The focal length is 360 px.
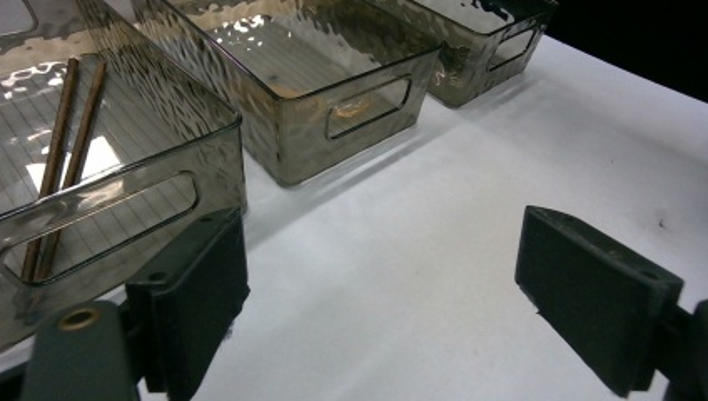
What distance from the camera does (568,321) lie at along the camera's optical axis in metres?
0.082

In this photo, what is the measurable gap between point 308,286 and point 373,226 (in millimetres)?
64

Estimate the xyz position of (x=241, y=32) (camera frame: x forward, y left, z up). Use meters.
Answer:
(0.412, 0.129, 0.192)

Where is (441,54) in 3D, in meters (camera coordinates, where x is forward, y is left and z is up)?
(0.341, -0.083, 0.138)

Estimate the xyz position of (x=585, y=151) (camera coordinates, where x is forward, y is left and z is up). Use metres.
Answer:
(0.344, -0.221, 0.048)

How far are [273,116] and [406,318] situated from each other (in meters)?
0.145

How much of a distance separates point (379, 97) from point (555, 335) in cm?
23.8

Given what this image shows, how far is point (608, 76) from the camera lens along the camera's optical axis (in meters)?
0.460

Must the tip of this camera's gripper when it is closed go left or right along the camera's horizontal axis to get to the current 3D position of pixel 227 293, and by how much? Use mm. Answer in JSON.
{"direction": "left", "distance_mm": 37}

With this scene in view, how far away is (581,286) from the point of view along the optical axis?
0.078 metres

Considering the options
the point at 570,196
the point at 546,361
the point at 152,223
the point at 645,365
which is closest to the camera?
the point at 645,365

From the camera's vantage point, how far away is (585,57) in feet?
1.596

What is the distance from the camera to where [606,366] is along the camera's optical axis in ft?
0.240

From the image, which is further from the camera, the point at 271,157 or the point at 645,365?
the point at 271,157

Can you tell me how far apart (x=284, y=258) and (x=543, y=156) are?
252 mm

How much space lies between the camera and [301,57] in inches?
15.40

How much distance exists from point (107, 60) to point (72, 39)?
0.038m

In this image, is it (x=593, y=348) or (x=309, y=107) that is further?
(x=309, y=107)

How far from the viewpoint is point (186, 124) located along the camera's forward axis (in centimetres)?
25.5

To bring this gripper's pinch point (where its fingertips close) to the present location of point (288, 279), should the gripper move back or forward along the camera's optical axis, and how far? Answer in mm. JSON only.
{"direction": "forward", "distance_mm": 104}

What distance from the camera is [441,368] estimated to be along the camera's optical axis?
19.4 cm

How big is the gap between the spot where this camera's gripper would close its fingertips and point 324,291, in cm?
11.5

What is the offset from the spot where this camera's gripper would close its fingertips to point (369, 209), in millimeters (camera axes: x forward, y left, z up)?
(149, -2, 1)

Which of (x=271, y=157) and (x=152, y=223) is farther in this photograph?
(x=271, y=157)

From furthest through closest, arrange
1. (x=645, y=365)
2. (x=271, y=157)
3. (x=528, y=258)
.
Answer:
(x=271, y=157)
(x=528, y=258)
(x=645, y=365)

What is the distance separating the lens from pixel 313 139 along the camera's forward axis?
245 mm

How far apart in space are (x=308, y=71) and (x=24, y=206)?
0.931 feet
